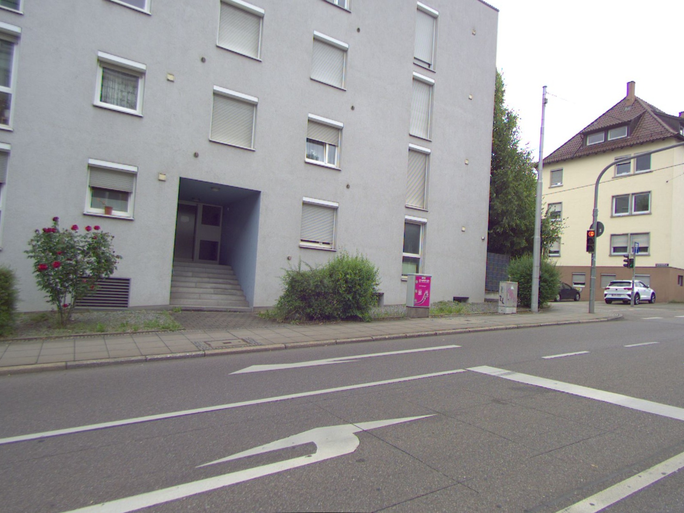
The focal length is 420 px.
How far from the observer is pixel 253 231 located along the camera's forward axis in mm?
13165

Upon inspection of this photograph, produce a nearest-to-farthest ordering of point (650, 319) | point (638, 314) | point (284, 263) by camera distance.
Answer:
point (284, 263)
point (650, 319)
point (638, 314)

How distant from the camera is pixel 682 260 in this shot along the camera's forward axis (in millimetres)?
31707

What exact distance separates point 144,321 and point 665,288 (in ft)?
111

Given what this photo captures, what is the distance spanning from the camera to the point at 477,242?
1878 centimetres

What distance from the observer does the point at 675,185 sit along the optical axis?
31154 millimetres

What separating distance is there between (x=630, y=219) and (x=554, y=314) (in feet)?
75.5

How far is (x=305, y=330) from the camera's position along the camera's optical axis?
968 cm

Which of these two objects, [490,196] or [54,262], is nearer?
[54,262]

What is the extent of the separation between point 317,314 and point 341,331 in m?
1.79

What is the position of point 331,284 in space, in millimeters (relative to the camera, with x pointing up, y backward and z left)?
(-723, -11485, 296)

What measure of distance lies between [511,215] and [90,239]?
17.1 meters

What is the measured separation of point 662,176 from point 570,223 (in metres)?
6.87

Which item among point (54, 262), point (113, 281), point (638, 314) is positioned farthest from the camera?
point (638, 314)

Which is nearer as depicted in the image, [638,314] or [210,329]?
[210,329]

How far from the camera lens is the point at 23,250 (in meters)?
8.49

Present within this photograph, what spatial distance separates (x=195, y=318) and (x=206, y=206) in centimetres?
874

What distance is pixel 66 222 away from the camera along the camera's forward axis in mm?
10324

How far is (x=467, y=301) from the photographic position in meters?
17.8

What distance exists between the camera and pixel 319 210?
47.7 feet

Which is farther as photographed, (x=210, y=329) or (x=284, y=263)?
(x=284, y=263)

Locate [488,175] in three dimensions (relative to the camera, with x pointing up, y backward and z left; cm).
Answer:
(370, -2035, -692)

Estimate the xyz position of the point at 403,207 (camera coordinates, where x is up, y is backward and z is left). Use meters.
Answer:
(1.80, -16.43, -2.37)
